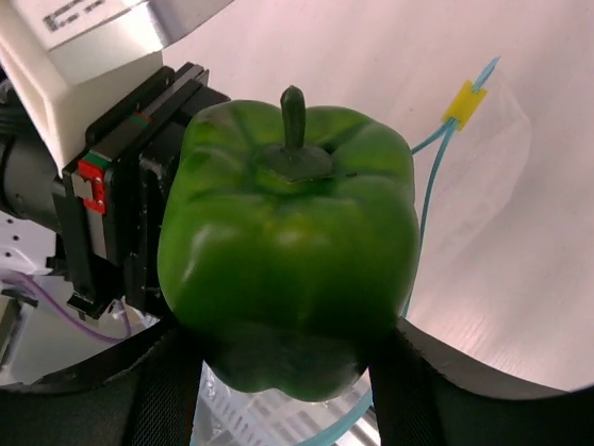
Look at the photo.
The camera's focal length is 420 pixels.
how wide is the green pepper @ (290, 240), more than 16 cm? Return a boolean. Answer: false
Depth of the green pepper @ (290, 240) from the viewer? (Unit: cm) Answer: 10.1 cm
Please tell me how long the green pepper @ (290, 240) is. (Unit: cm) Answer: 9.7 cm
